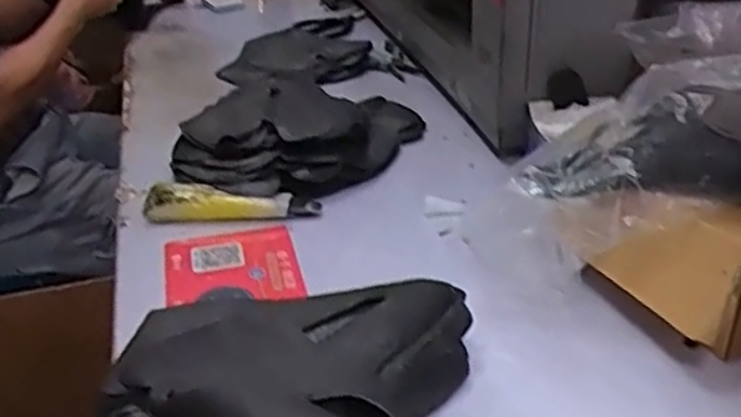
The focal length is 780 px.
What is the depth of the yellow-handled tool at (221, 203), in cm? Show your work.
Edge pixels: (144, 202), (320, 203)
Actual span across the view ≈ 17.6 cm
Span in pixels = √((320 - 144)² + (203 - 202)²) = 176 px
Depth = focal length · actual span / span in pixels = 780 · 17.6 / 176 = 78.0 cm
